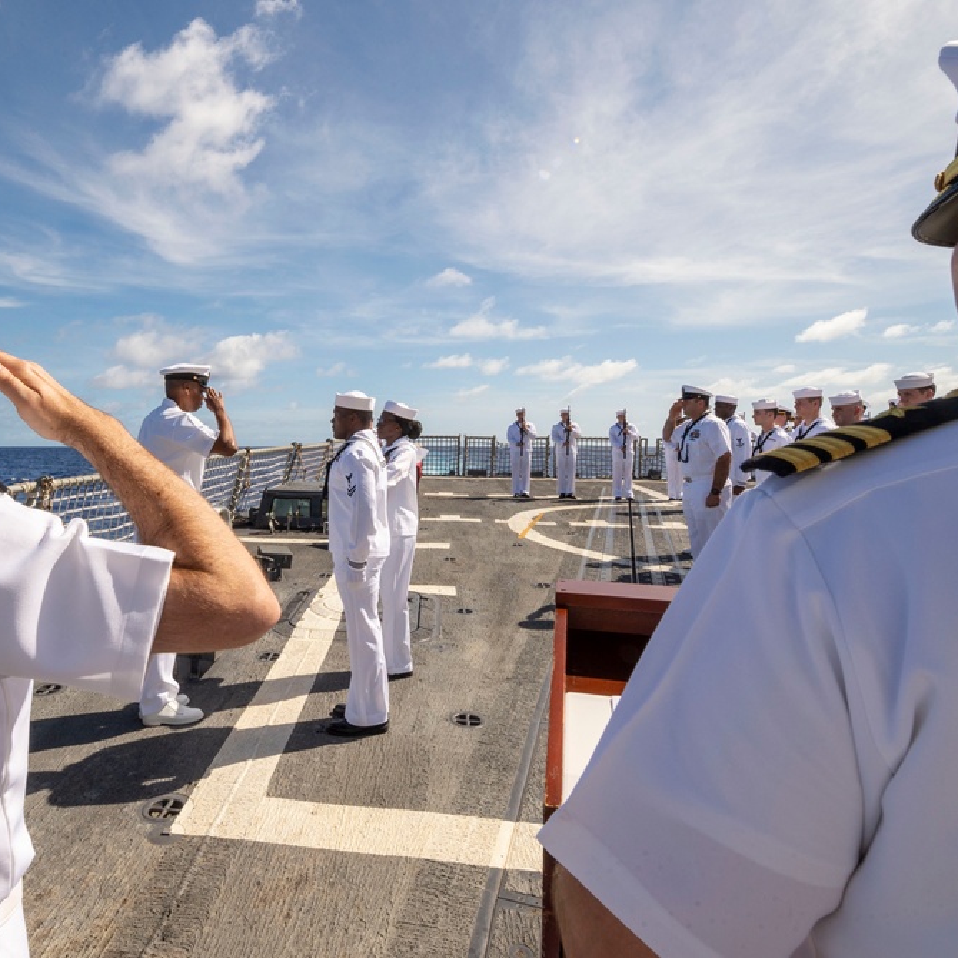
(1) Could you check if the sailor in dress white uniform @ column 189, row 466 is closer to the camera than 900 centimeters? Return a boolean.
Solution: true
